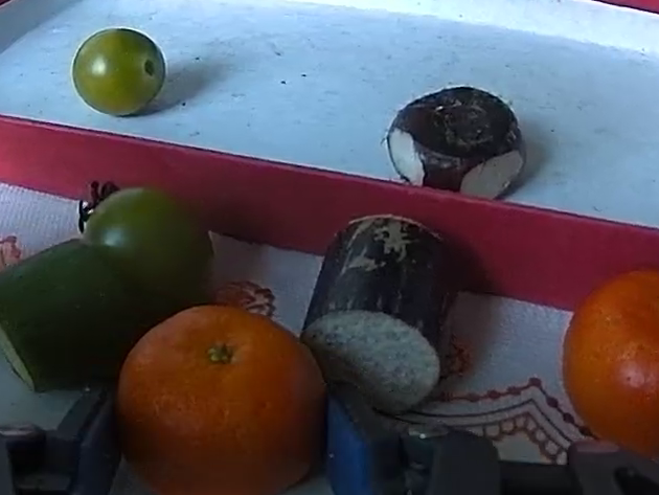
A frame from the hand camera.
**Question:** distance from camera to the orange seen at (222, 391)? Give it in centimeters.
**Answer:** Its depth is about 12.6 centimeters.

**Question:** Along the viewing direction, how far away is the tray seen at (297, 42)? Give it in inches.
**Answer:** That's 13.1 inches.

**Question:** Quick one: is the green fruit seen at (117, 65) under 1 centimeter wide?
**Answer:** No

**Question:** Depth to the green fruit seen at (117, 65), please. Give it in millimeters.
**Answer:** Depth: 276 millimeters.

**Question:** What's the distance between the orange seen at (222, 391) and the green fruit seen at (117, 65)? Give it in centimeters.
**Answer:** Roughly 17.5 centimeters in a straight line.

